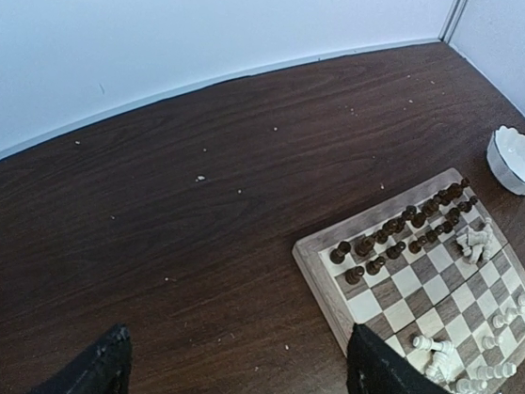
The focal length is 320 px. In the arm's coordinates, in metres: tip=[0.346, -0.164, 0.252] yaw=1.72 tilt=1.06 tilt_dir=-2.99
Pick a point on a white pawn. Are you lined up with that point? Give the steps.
White pawn: at (490, 341)
Going straight down, the gripper lands at: (239, 370)
Gap right in the image ~ 0.301 m
Gap up in the image ~ -0.010 m, after correcting for the viewing angle (in raw pixels, the point is above the landing spot)
Image right, in the arm's axes = (cos(yaw), sin(yaw)) = (cos(1.72), sin(1.72)) = (-0.149, 0.989)
Image up, in the arm's axes = (-sin(yaw), cos(yaw)) = (-0.989, -0.149)
Move = gap right * image right + gap up * image up = 0.301 * (-0.149, 0.989) + (-0.010) * (-0.989, -0.149) = (-0.035, 0.299) m
Goal = tip + move = (0.346, -0.164) + (-0.035, 0.299) = (0.311, 0.135) m
Length of the move = sqrt((-0.035)**2 + 0.299**2) = 0.301 m
Lined up (within 0.02 m)? 0.301 >= 0.02, so no
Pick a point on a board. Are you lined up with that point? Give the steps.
Board: at (432, 294)
Going straight down, the gripper lands at: (239, 370)
Gap right in the image ~ 0.221 m
Gap up in the image ~ 0.063 m
Image right, in the arm's axes = (cos(yaw), sin(yaw)) = (cos(1.72), sin(1.72)) = (-0.149, 0.989)
Image up, in the arm's axes = (-sin(yaw), cos(yaw)) = (-0.989, -0.149)
Move = gap right * image right + gap up * image up = 0.221 * (-0.149, 0.989) + 0.063 * (-0.989, -0.149) = (-0.095, 0.209) m
Goal = tip + move = (0.346, -0.164) + (-0.095, 0.209) = (0.251, 0.045) m
Length of the move = sqrt((-0.095)**2 + 0.209**2) = 0.230 m
Lined up (within 0.02 m)? 0.230 >= 0.02, so no
